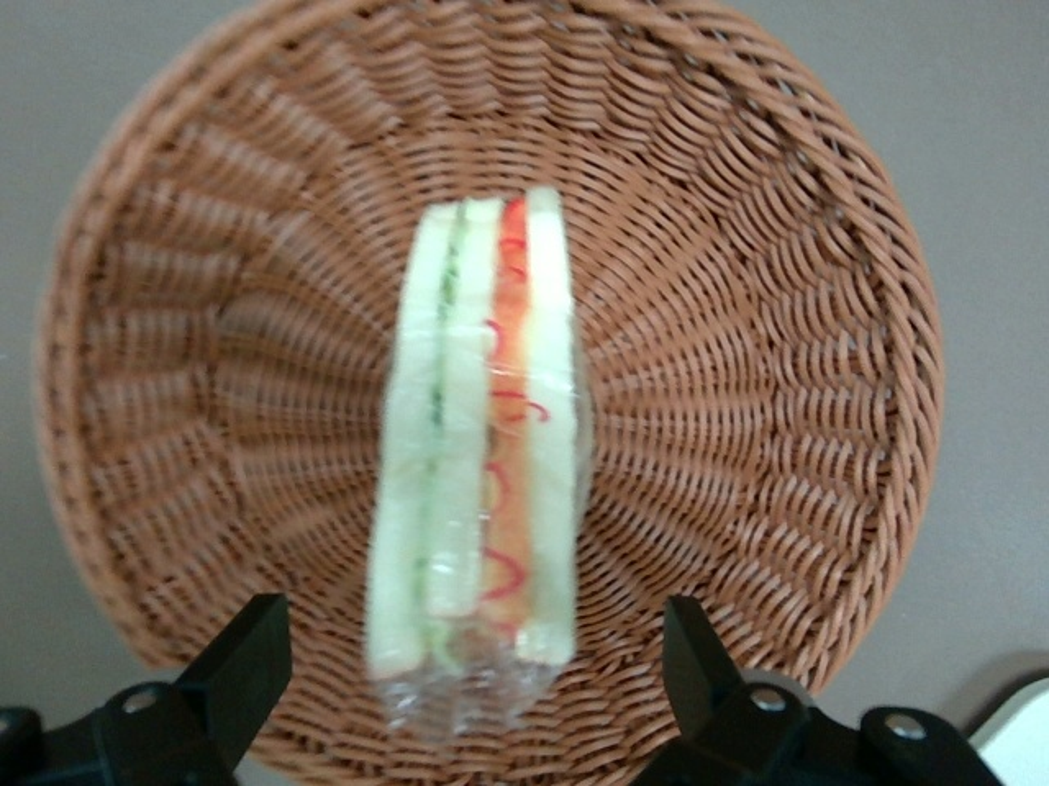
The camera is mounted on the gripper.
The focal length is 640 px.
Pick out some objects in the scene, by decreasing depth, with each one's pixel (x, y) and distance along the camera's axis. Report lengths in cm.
brown wicker basket: [758, 310], 24.6 cm
wrapped sandwich: [484, 477], 15.6 cm

